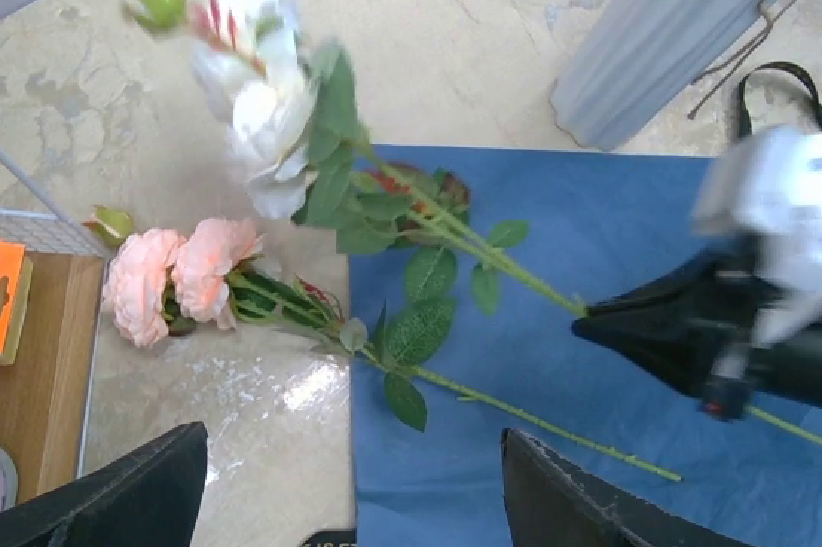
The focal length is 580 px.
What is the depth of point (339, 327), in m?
0.403
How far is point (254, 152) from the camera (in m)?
0.252
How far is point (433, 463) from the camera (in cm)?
42.3
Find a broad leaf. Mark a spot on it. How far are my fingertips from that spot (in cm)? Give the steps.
Where the fingertips would meet: at (352, 438), depth ~ 14.8 cm
Broad leaf: at (402, 396), depth ~ 36.6 cm
Ahead = object depth - fingertip depth = 36.6 - 14.8 = 21.8 cm
Right of the fingertips ~ 1.9 cm
Down from the fingertips ~ 0.9 cm
Distance = sqrt(ahead**2 + right**2 + down**2) = sqrt(21.8**2 + 1.9**2 + 0.9**2) = 21.9 cm
